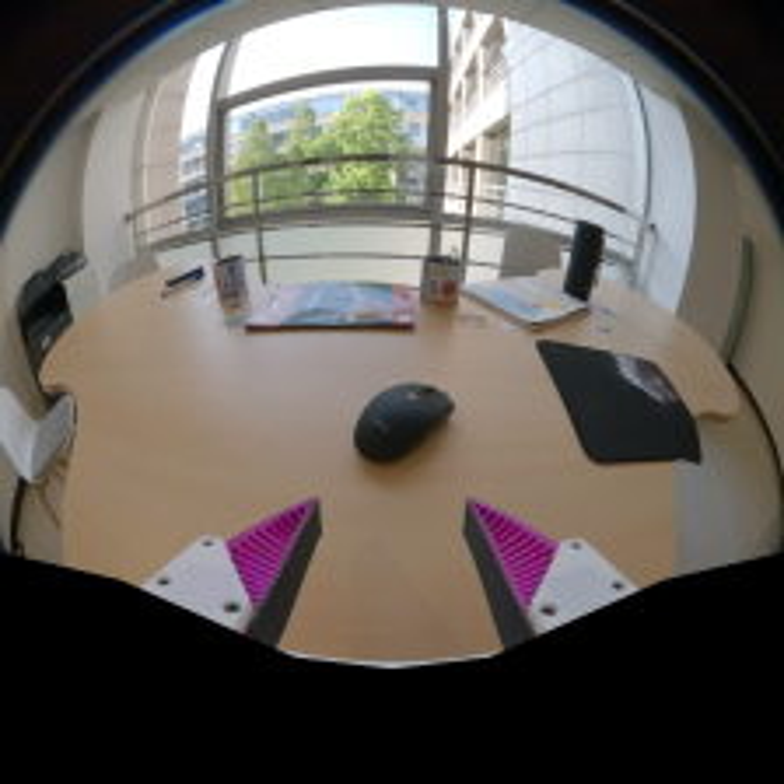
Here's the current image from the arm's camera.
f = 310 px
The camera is 0.219 m above the work surface.
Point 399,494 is 0.000 m above the work surface.
